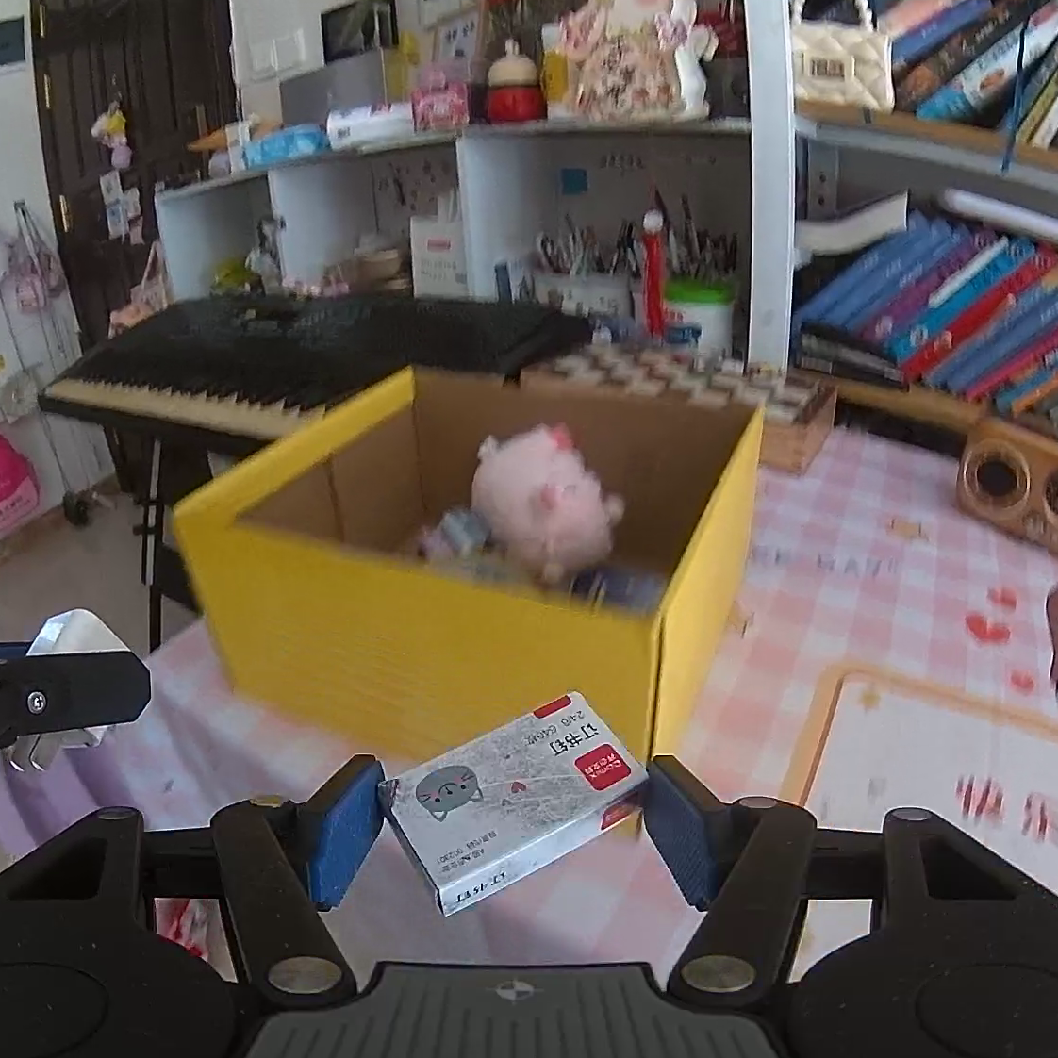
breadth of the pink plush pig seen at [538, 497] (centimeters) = 6.3
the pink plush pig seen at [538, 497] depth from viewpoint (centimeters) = 37.4
